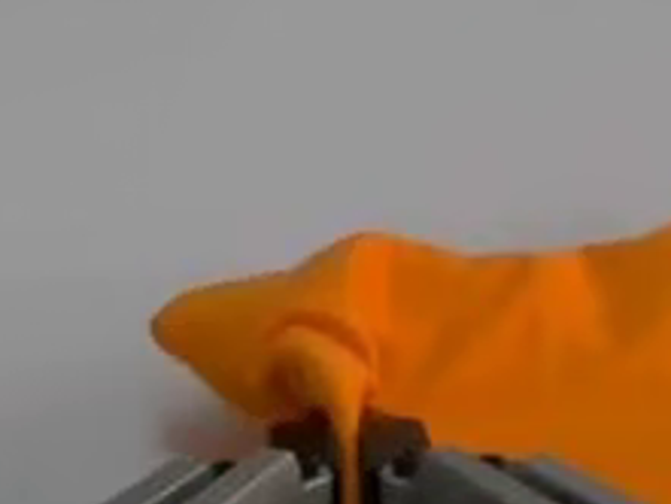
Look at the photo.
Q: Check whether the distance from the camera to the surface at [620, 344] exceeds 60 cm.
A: No.
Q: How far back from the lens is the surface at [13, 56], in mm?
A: I'd estimate 375 mm.
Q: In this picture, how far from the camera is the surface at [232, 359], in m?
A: 0.264 m or so.
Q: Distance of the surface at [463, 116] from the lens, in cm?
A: It's 40.4 cm away.
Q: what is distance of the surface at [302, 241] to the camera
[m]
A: That's 0.332 m.
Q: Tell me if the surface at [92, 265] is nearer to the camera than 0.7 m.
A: Yes.
